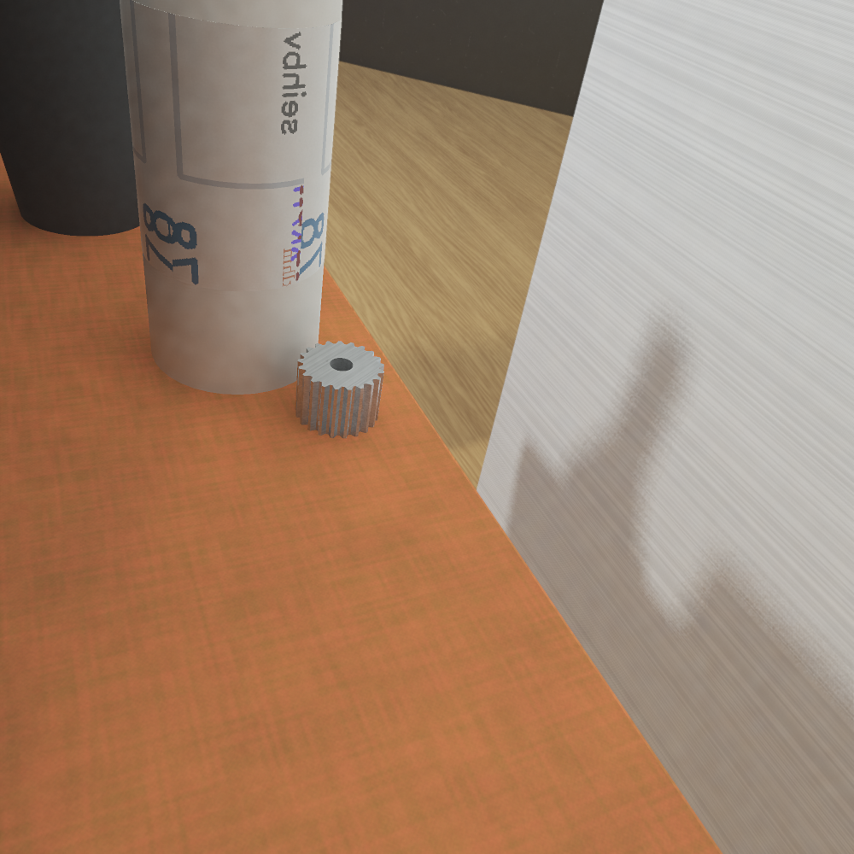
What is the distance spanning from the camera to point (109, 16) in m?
0.277

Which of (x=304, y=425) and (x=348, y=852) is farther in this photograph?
(x=304, y=425)

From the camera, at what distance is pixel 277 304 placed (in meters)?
0.243

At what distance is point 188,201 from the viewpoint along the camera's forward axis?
0.710 ft

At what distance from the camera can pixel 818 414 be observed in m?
0.516

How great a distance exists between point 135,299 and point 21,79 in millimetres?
89

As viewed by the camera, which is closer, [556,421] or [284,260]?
[284,260]

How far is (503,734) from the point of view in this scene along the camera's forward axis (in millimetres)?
174

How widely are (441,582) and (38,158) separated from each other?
0.241 meters

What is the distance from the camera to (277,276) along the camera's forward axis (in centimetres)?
23.6

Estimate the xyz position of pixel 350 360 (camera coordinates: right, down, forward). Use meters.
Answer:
(-0.025, -0.022, 0.249)

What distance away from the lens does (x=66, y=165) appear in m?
0.306

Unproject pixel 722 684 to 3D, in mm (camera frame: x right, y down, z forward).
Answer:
(250, 218, 638)

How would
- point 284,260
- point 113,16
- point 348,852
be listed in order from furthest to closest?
point 113,16
point 284,260
point 348,852

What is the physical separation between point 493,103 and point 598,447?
2.812 meters

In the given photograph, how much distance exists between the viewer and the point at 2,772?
0.497 ft

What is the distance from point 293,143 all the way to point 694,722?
25.27 inches

